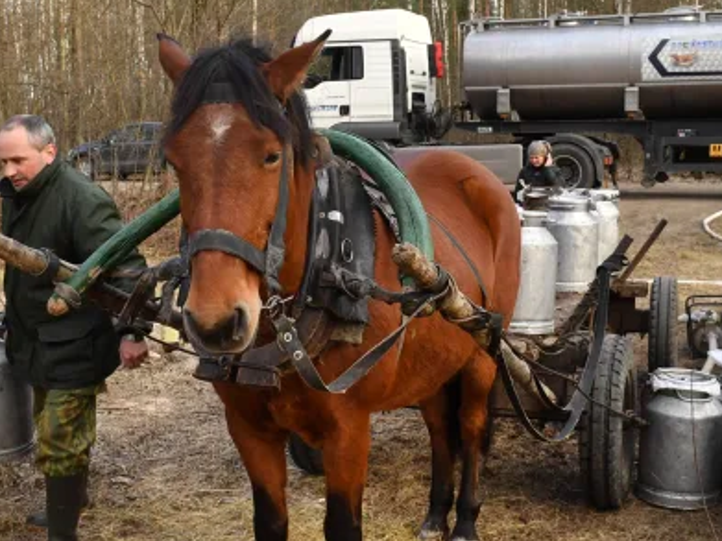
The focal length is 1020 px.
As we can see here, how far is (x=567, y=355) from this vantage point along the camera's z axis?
16.2 feet

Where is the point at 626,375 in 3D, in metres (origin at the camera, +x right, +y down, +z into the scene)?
(1.21, 0.48, 4.57)

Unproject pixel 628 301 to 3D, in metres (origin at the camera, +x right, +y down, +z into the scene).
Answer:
(1.53, 0.18, 5.75)

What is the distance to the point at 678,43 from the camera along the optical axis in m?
16.5

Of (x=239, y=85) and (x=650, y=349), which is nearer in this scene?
(x=239, y=85)

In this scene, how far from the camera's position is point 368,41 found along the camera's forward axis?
59.2ft

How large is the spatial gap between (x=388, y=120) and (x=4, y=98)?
7.75 metres

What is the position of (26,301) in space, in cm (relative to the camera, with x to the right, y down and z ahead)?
(-124, 12, 384)

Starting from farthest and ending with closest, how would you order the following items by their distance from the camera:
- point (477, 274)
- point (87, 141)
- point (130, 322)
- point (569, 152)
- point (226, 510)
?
point (569, 152)
point (87, 141)
point (226, 510)
point (477, 274)
point (130, 322)

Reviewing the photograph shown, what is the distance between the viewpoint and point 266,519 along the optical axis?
3.17 metres

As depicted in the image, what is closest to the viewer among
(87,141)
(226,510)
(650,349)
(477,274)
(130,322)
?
(130,322)

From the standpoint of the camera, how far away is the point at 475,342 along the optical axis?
3.70 m

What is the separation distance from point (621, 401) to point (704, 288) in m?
6.01

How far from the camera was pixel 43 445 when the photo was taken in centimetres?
387

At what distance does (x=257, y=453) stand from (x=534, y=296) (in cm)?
213

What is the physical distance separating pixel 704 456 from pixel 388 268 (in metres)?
2.22

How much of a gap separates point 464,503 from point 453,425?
13.5 inches

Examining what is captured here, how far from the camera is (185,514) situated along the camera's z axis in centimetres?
461

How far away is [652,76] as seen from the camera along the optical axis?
16.7m

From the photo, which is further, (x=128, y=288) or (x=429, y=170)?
(x=429, y=170)

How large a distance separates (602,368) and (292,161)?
2410mm

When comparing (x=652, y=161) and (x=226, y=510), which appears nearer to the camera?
(x=226, y=510)

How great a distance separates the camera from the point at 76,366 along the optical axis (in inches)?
150
